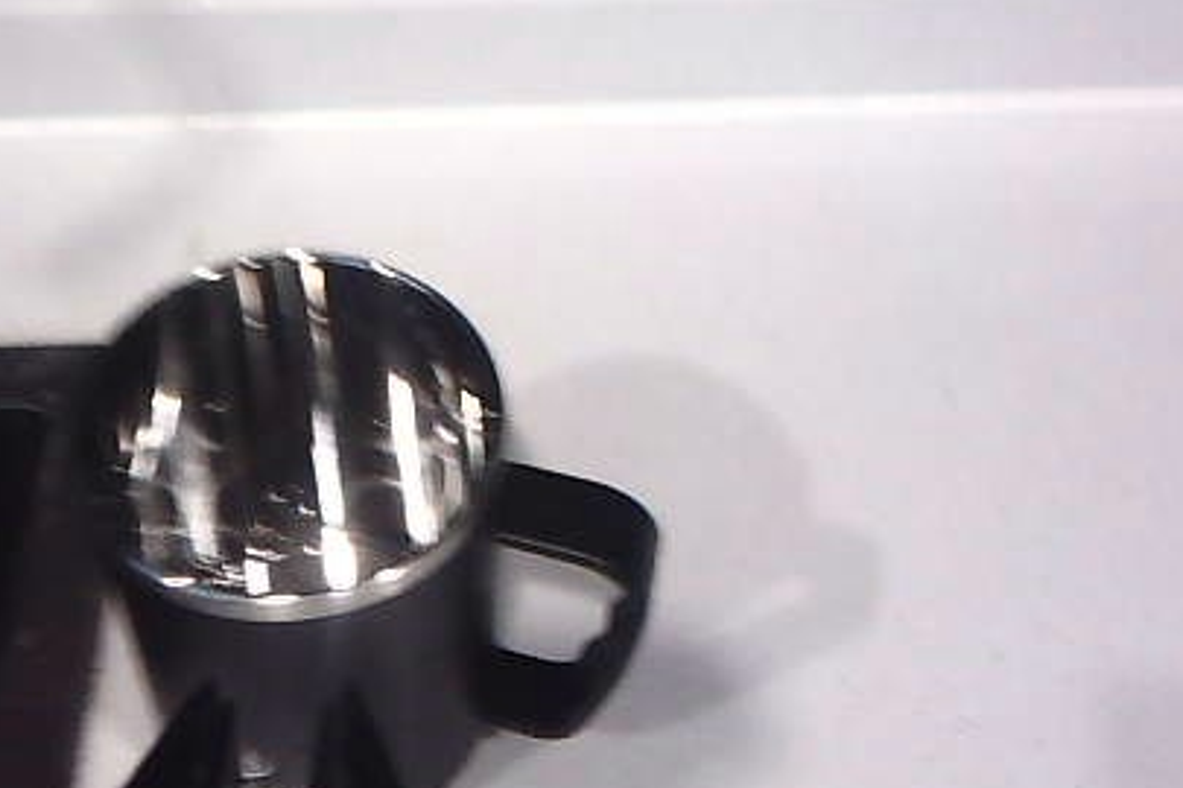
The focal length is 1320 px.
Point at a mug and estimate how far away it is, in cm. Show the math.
Position in the image: (349, 386)
Edge pixels: (167, 295), (493, 725)
Apparent size = √((493 - 167)² + (725 - 295)²) = 540 px
Physical size ≈ 12.4 cm
Distance = focal length · physical size / apparent size = 1320 · 12.4 / 540 = 30.3 cm
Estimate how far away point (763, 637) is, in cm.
34.0
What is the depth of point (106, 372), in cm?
27.1
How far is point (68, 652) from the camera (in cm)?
33.8
